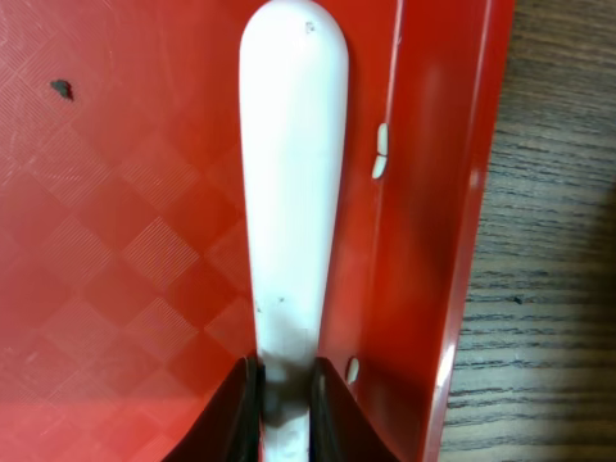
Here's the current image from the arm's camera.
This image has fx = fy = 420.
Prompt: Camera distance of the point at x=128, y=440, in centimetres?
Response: 9.6

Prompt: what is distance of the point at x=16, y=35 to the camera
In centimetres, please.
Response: 7.3

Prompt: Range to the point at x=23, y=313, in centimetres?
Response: 8.5

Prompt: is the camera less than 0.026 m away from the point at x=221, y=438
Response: no

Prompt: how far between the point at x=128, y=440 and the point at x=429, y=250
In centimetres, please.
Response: 8.2

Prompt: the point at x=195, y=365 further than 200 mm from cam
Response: no

